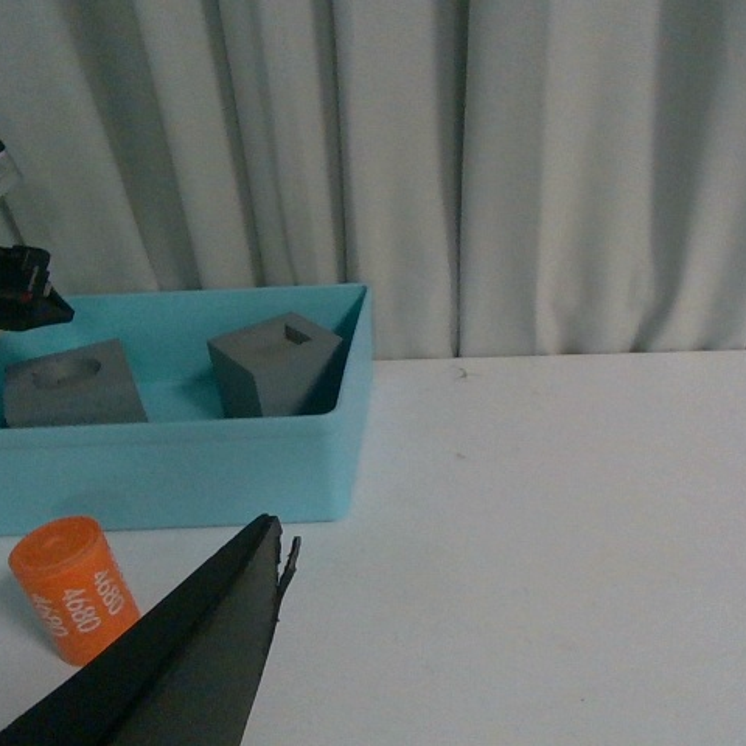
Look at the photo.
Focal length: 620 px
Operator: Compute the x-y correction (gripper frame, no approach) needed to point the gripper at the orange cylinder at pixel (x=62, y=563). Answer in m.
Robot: Left by 0.234 m; down by 0.196 m
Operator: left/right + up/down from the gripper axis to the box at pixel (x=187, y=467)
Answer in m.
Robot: Left by 0.203 m; down by 0.207 m
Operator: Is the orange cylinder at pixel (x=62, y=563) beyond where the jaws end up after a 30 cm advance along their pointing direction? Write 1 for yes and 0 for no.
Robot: 0
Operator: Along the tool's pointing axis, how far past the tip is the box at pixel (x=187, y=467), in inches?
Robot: 10.9 in
